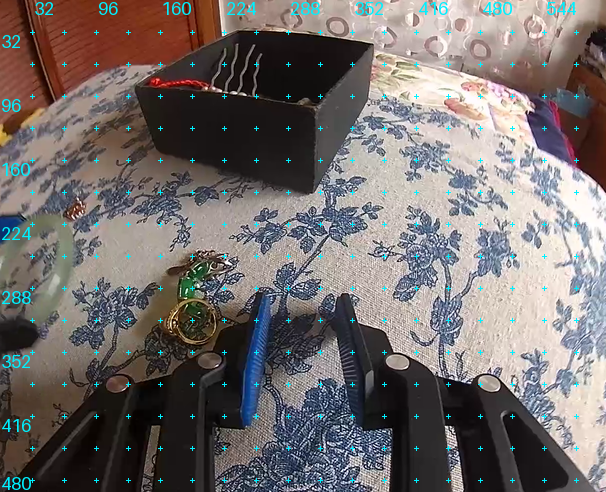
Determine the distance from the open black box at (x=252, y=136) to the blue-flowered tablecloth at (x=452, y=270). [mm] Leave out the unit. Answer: 125
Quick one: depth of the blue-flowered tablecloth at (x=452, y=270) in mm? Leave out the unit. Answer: 142
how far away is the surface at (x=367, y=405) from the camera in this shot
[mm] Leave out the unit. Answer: 70
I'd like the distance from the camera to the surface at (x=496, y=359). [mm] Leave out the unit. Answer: 113
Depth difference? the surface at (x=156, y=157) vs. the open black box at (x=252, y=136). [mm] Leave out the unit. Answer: 45
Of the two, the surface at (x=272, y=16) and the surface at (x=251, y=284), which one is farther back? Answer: surface at (x=272, y=16)
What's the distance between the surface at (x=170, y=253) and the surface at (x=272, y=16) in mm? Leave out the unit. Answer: 2213
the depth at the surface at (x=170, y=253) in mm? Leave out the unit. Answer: 149
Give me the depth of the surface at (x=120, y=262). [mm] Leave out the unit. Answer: 145
